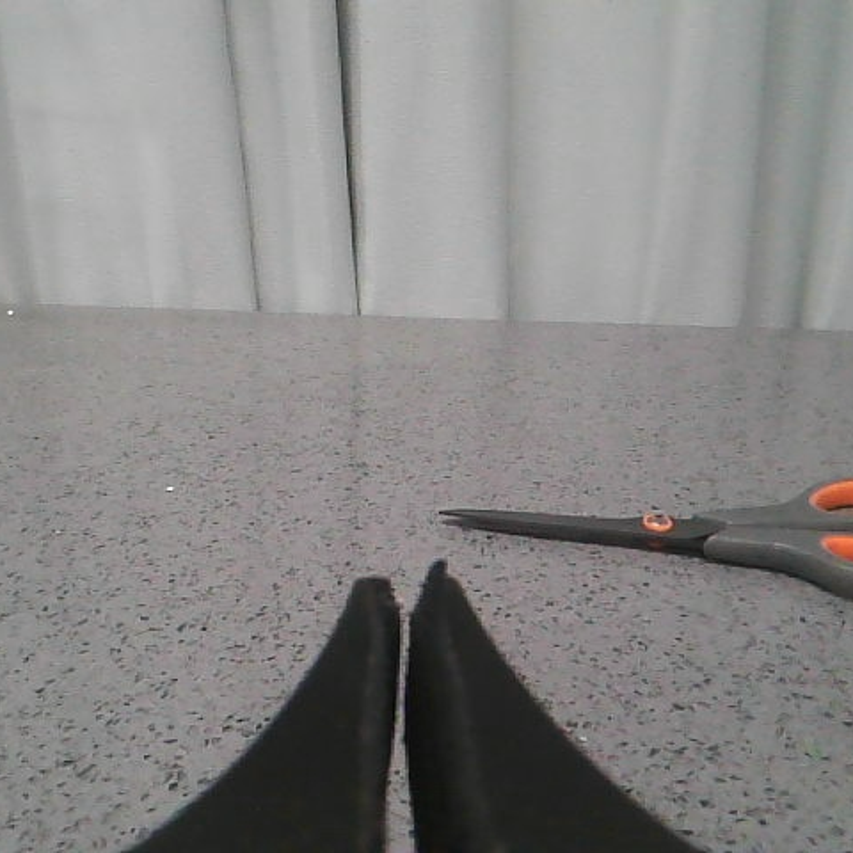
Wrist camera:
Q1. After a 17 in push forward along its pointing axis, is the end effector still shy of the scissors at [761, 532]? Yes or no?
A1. No.

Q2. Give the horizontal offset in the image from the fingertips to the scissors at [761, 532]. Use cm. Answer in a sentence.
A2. To line the gripper up with the scissors at [761, 532], it needs to move 13.0 cm right.

